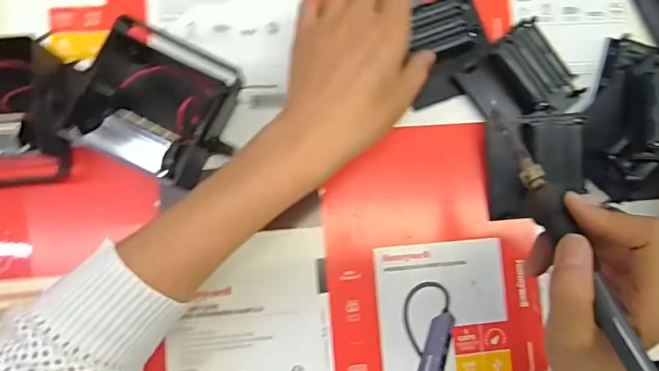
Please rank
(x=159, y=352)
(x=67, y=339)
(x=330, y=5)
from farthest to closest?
(x=159, y=352), (x=330, y=5), (x=67, y=339)

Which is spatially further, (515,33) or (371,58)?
(515,33)

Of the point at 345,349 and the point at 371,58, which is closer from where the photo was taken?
the point at 371,58

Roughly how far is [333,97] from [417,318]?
0.182 meters

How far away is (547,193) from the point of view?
0.822ft

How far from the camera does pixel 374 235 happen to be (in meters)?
0.374

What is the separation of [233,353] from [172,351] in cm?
4.3

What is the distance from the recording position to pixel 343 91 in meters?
0.296

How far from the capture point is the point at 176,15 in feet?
1.303

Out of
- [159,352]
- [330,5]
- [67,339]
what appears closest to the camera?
[67,339]

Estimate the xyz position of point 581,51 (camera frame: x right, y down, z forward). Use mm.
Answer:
(212, -113, 389)

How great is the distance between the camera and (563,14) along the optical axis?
1.281ft

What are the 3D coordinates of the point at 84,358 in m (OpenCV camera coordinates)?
(-0.132, 0.095, 0.282)

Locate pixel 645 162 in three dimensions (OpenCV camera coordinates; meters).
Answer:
(0.244, -0.018, 0.347)

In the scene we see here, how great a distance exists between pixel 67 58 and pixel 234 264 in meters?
0.196

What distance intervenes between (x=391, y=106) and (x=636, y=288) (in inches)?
6.94

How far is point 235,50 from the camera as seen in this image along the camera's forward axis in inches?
15.36

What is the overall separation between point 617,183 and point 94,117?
391 millimetres

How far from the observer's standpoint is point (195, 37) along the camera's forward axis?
0.393m

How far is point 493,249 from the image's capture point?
36.8 centimetres

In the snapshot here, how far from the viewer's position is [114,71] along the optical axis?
37.1 centimetres

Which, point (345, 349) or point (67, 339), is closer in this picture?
point (67, 339)

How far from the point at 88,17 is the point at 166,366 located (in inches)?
10.47
